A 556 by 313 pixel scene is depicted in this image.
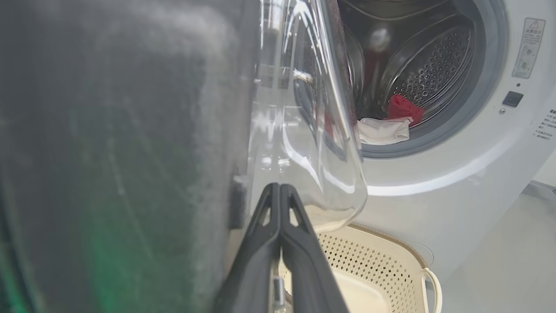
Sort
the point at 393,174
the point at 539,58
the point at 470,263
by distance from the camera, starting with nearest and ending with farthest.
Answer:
the point at 539,58 < the point at 393,174 < the point at 470,263

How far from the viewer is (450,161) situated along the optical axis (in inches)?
17.98

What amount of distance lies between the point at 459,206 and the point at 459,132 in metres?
0.14

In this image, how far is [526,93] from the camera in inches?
14.82

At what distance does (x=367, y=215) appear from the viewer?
540mm

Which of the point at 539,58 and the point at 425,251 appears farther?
the point at 425,251

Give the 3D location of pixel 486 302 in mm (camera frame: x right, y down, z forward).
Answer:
(519, 365, 643)

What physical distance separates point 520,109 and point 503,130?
0.04 m

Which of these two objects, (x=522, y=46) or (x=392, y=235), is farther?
(x=392, y=235)

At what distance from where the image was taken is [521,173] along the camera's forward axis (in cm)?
41.5

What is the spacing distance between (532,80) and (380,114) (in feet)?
0.82

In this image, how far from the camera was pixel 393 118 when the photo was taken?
546mm

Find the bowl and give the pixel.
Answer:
(360, 295)

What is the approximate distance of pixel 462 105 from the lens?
16.95 inches

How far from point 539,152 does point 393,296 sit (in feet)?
1.11

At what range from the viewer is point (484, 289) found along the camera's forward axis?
674 millimetres

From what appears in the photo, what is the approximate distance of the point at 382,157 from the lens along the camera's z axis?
0.49 meters

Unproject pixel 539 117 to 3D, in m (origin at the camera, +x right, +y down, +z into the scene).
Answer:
(0.382, -0.057, 0.380)
